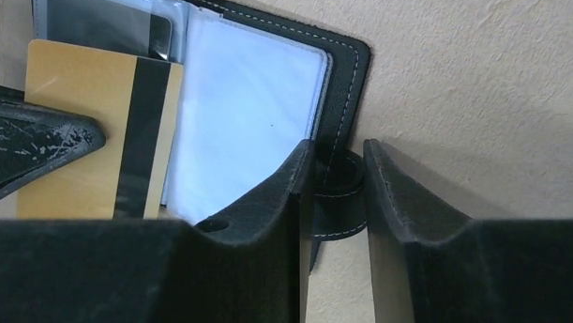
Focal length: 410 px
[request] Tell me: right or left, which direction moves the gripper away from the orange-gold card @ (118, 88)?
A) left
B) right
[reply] B
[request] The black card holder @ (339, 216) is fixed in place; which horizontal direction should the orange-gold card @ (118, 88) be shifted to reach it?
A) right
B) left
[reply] A
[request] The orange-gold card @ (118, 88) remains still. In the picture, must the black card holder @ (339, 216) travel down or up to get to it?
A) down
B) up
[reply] B
